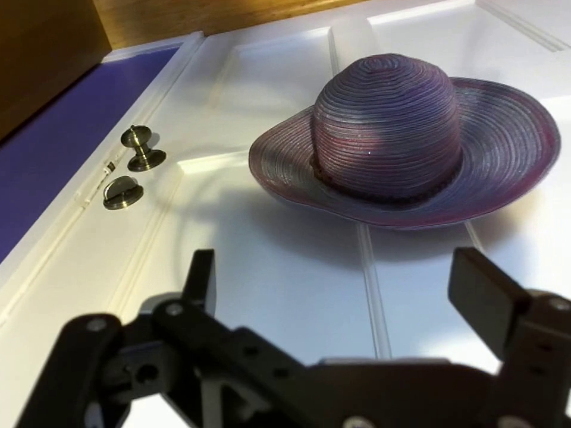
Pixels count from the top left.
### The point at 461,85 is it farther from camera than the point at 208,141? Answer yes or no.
No.

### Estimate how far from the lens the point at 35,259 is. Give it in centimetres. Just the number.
53.7

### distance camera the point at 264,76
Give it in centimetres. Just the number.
102.4

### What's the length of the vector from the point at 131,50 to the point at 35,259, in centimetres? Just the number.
121.1

